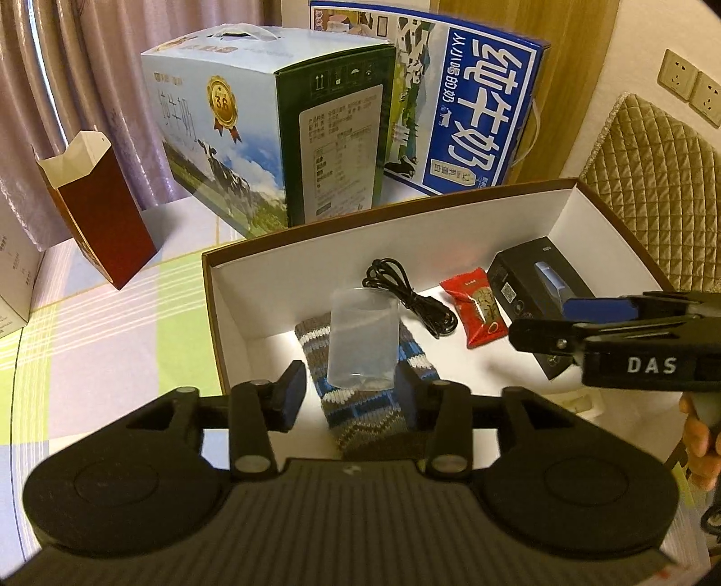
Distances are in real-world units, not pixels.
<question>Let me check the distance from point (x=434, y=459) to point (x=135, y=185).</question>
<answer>140 cm</answer>
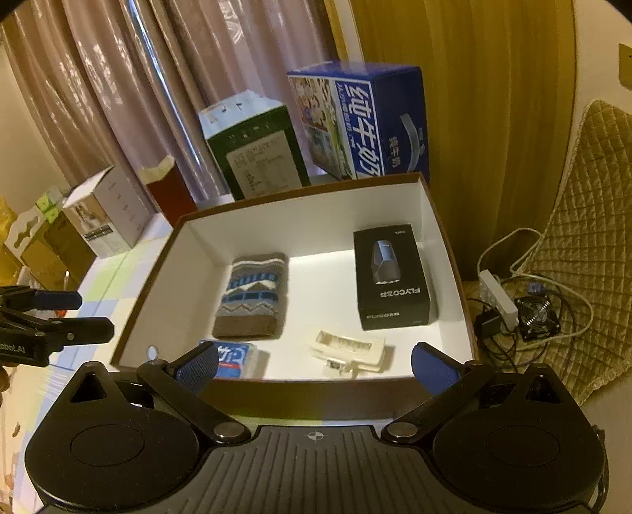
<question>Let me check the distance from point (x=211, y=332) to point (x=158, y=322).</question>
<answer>9 cm</answer>
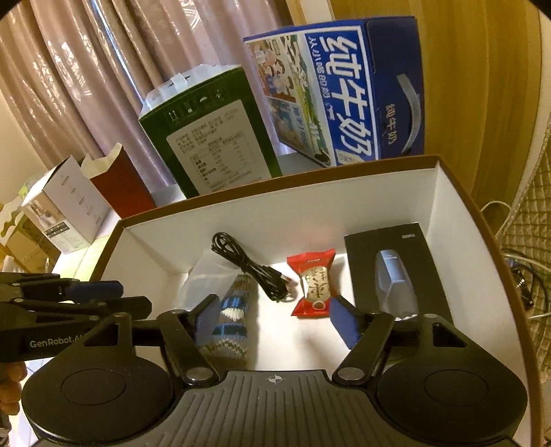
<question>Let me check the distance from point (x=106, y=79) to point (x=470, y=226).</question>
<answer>151 cm</answer>
